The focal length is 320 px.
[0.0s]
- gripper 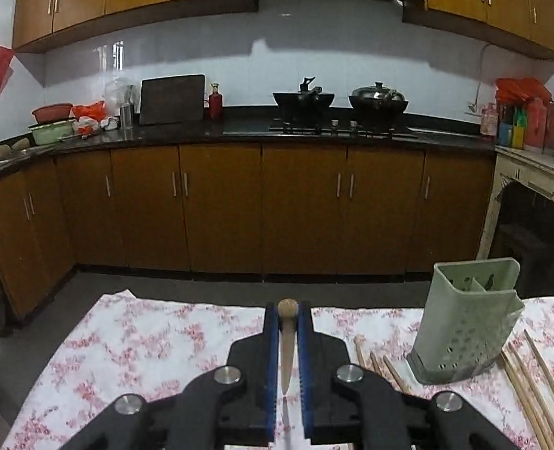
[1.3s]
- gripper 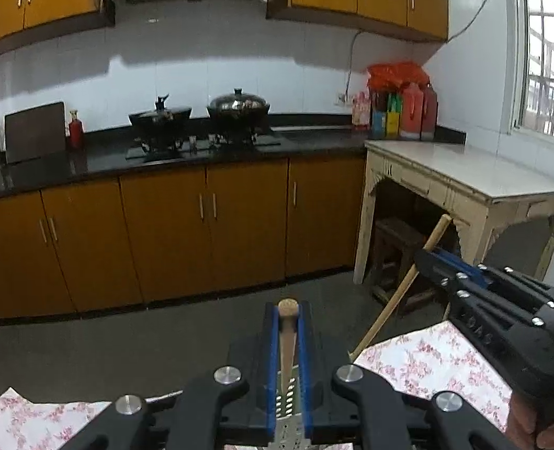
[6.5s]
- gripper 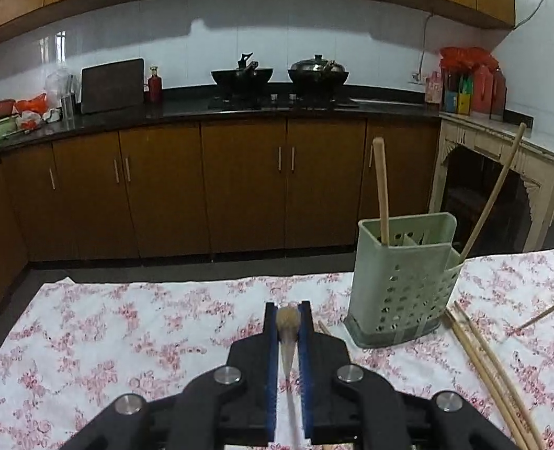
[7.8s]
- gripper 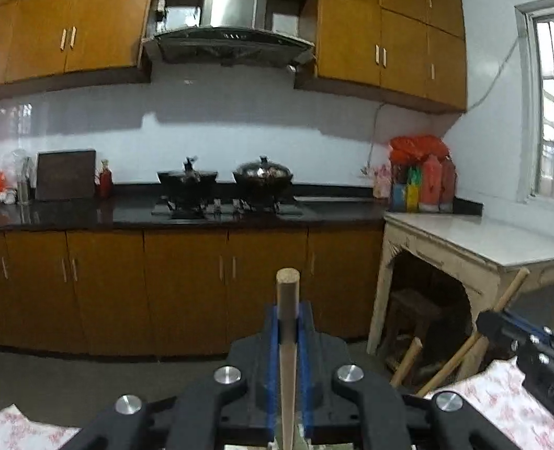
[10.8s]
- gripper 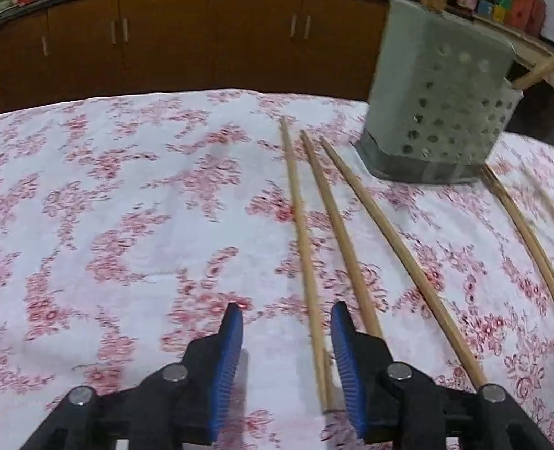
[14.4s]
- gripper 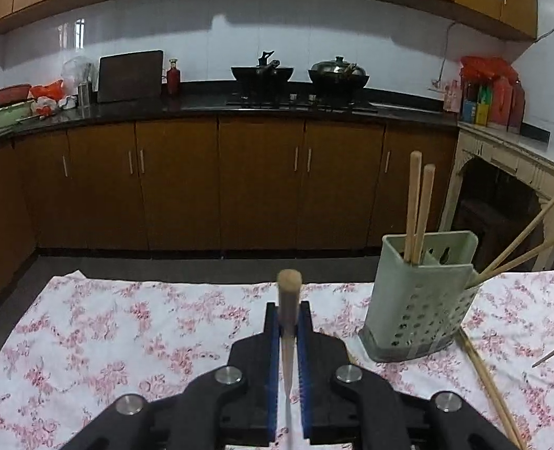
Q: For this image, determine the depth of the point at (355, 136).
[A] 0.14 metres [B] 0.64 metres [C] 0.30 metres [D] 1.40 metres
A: D
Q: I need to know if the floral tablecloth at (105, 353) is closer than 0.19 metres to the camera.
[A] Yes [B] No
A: B
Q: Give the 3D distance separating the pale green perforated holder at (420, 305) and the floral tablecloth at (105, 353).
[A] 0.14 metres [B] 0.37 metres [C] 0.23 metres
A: B
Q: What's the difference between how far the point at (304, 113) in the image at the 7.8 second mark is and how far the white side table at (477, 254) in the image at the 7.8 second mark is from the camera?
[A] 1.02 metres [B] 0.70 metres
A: A
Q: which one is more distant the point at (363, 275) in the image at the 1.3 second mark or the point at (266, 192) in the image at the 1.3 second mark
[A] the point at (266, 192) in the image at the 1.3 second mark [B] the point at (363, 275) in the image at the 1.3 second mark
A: B
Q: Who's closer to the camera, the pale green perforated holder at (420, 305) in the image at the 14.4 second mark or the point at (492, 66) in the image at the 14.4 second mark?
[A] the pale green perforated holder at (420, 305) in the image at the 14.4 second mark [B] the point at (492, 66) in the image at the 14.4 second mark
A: A
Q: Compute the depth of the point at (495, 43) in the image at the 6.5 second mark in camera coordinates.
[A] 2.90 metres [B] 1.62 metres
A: B
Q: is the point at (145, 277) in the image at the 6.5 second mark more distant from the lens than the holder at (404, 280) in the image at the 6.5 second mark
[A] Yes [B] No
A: A
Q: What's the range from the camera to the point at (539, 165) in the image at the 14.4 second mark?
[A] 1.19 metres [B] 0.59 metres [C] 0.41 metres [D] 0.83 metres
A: D
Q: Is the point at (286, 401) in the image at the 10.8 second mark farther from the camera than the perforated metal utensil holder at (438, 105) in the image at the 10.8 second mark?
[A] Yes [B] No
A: B
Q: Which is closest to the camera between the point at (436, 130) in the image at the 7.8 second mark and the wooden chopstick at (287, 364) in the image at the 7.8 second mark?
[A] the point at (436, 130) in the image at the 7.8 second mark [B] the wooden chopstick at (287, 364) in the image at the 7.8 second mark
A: B
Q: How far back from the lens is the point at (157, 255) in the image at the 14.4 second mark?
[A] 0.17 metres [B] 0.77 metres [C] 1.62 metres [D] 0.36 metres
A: C
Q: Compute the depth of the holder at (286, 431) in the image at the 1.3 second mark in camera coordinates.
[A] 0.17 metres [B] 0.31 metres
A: B
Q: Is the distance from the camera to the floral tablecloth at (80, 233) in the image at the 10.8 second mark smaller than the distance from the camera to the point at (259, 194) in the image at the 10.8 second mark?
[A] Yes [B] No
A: A
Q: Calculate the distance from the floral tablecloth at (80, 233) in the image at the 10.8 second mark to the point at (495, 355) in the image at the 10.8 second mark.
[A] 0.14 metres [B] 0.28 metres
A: B
